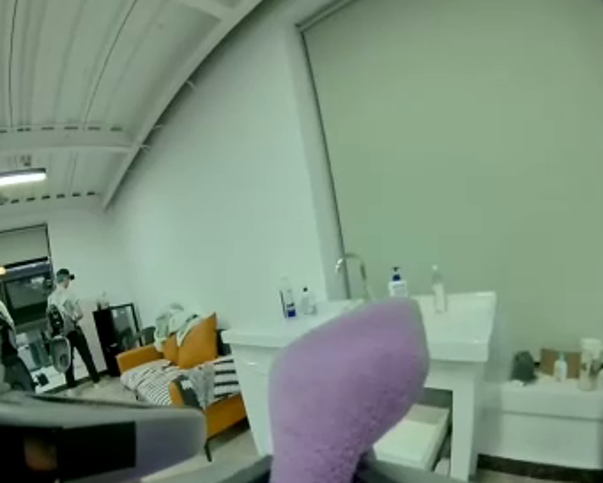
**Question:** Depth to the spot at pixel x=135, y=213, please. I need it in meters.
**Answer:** 3.127

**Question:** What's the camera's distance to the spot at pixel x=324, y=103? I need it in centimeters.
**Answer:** 150.5

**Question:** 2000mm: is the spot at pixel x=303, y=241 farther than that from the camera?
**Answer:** no

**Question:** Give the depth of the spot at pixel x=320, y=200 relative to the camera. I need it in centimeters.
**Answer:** 140.1

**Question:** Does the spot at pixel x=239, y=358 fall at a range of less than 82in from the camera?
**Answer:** yes

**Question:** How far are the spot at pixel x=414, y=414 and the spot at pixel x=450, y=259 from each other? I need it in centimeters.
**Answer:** 72.6

